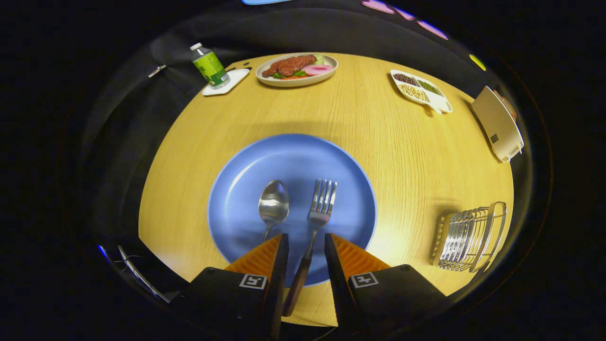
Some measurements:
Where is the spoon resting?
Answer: On the blue plate
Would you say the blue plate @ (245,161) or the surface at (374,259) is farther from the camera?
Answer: the blue plate @ (245,161)
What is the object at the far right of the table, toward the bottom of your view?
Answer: It is a metal wire rack.
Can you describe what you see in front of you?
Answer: I see a wooden table with cutlery at a round blue plate, a dish of food, a bottle, a divided tray of small items and a metal wire rack, with my gripper at the bottom.
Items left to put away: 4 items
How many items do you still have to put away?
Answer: I still have 4 items to put away.
